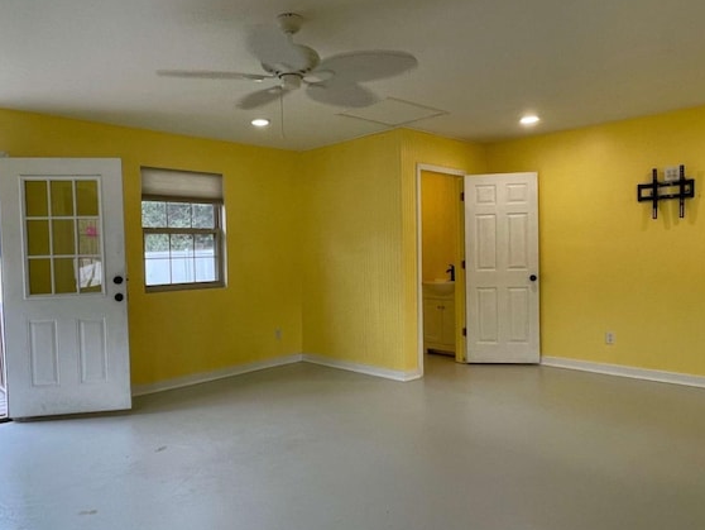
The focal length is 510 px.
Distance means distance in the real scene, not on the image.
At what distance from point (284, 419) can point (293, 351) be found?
2.04 meters

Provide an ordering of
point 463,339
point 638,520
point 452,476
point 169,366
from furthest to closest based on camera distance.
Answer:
point 463,339 > point 169,366 > point 452,476 > point 638,520

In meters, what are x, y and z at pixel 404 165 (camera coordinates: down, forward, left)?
(-0.94, 4.82, -0.49)

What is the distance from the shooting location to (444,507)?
2.40 metres

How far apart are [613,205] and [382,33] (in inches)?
127

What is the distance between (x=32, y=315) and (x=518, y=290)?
4.48 metres

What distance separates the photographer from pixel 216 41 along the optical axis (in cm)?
270

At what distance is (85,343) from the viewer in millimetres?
3883

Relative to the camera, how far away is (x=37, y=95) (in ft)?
11.5

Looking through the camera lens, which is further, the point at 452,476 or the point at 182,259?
the point at 182,259

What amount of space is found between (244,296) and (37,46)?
3036 mm

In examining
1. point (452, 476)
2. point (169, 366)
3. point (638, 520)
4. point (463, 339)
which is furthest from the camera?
point (463, 339)

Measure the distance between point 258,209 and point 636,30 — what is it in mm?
3681

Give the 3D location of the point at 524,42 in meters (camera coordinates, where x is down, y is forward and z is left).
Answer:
(-1.24, 2.87, -0.96)

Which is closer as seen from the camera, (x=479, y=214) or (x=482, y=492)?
(x=482, y=492)

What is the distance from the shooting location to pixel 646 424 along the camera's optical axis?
3495 mm

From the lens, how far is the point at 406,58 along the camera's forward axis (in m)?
2.43

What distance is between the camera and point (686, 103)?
4.23 metres

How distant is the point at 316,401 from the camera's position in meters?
4.14

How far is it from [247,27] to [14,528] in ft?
8.58

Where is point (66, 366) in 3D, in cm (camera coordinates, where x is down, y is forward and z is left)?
(78, 383, 222)

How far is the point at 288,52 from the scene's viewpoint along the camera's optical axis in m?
2.43

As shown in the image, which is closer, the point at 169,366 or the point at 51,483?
the point at 51,483
